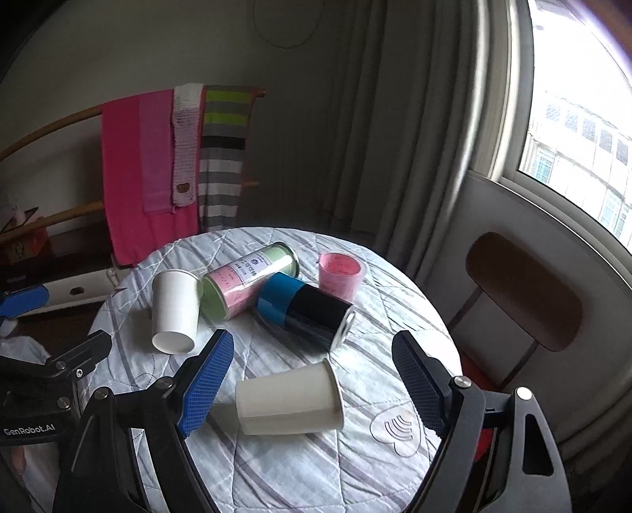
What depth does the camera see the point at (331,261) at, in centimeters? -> About 36.5 centimeters
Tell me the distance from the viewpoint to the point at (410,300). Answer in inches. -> About 15.9 inches
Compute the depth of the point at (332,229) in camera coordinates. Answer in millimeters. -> About 1329 millimeters
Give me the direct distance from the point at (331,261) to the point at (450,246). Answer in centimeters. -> About 65.0 centimeters
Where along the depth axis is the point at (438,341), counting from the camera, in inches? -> About 12.9 inches
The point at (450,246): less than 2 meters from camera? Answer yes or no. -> Yes
